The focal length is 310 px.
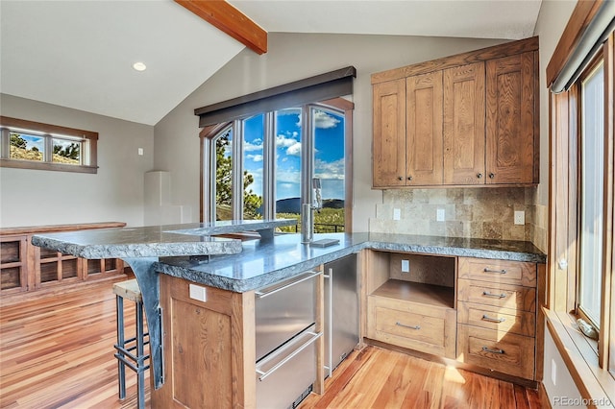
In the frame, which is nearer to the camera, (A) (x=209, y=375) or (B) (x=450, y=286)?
(A) (x=209, y=375)

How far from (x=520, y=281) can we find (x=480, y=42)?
6.38 ft

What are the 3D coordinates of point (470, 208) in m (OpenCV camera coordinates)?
(1.40, 0.04, 2.63)

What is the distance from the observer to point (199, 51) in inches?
158

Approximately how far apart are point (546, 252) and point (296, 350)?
1616mm

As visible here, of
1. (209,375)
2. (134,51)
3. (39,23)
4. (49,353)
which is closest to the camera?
(209,375)

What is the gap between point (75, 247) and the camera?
1.20 meters

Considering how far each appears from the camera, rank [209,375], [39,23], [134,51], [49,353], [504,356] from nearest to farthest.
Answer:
[209,375] < [504,356] < [49,353] < [39,23] < [134,51]

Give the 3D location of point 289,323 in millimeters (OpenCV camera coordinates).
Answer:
(-97, 648, 1669)

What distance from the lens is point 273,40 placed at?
3840 mm

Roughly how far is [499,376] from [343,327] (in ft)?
3.54

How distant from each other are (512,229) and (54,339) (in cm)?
407

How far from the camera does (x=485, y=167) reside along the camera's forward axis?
2.27 meters

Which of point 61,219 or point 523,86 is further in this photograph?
point 61,219

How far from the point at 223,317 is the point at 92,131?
4.79 metres

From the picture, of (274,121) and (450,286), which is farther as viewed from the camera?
(274,121)

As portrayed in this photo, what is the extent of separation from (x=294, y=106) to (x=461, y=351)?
2.97 m

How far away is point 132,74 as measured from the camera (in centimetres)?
418

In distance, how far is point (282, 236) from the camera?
8.77 feet

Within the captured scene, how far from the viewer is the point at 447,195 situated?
2730 mm

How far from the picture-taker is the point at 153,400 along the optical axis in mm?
1738

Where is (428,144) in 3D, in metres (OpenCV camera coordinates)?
(0.98, -0.49, 2.49)

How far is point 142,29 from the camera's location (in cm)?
351
